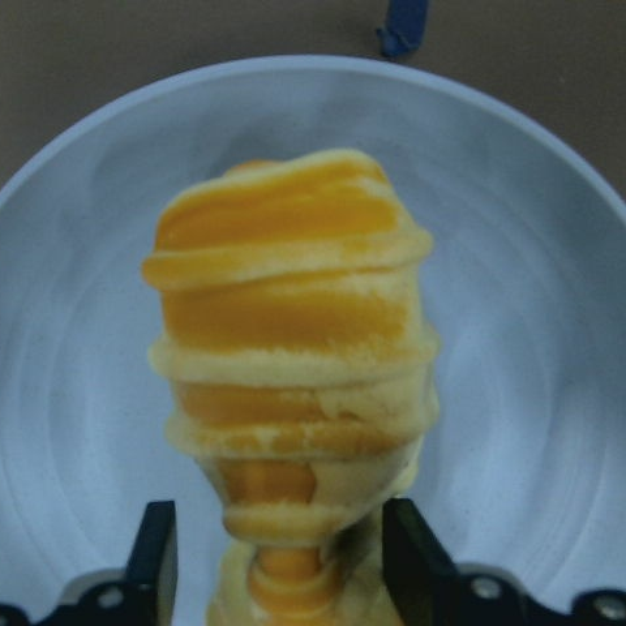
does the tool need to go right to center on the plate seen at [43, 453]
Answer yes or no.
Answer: No
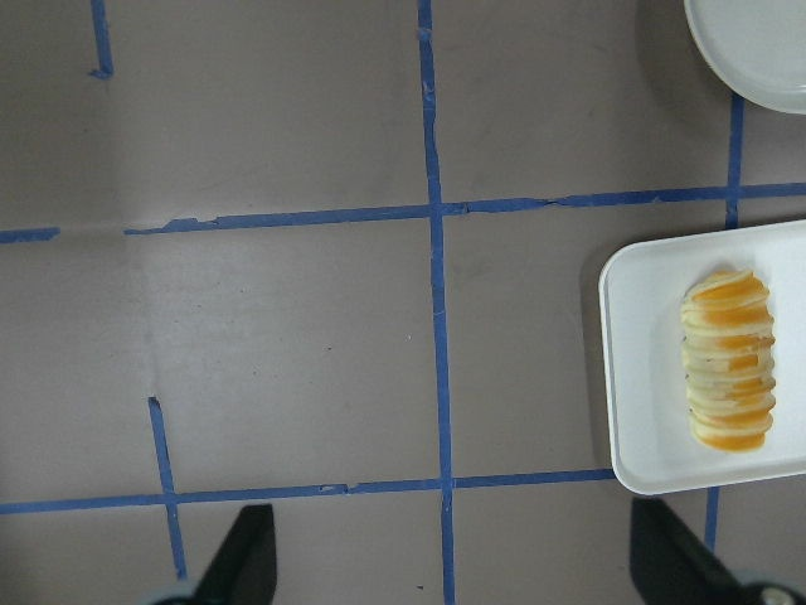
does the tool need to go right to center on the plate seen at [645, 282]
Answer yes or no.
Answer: Yes
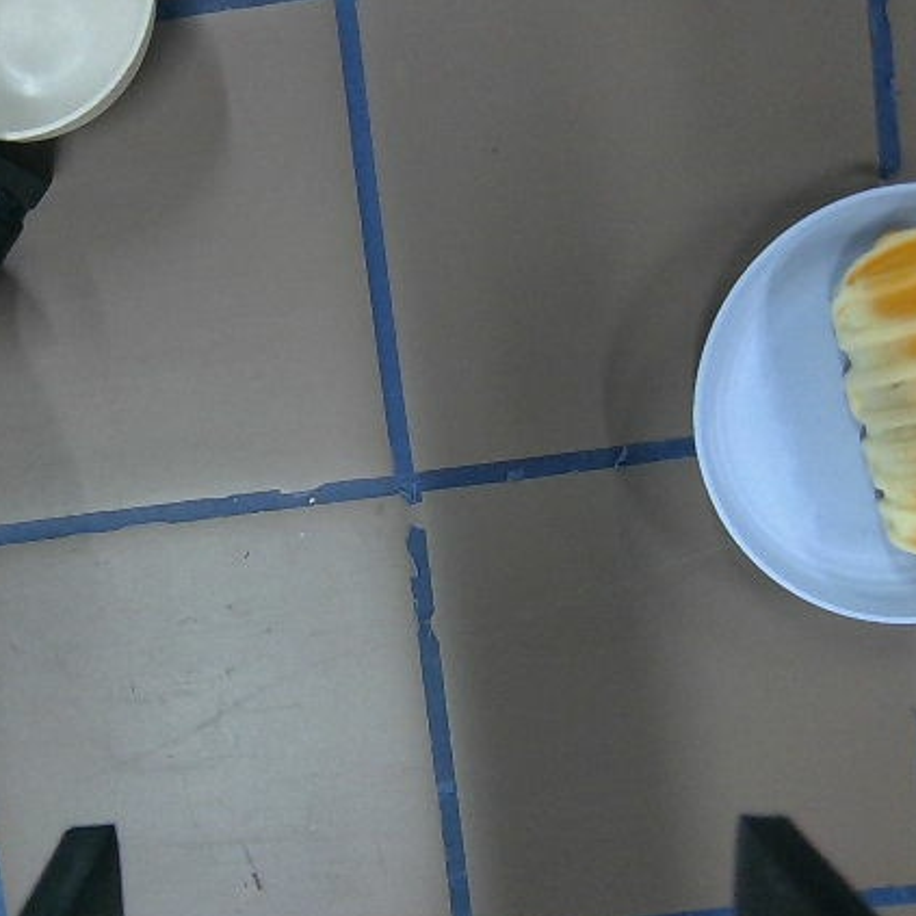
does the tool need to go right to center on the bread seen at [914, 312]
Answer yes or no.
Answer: Yes
